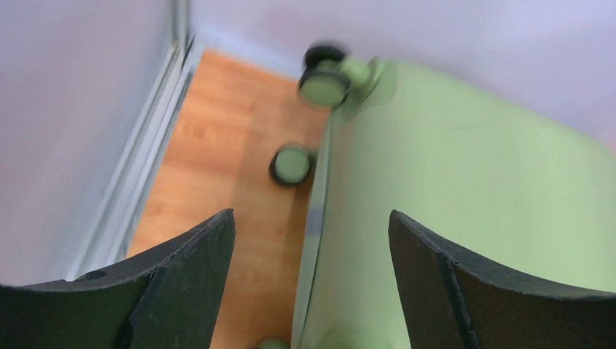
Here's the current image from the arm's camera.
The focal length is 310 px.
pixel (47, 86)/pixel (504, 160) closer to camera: pixel (47, 86)
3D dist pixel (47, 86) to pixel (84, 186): 139 millimeters
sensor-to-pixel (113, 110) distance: 355 millimeters
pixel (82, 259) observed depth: 353 millimeters
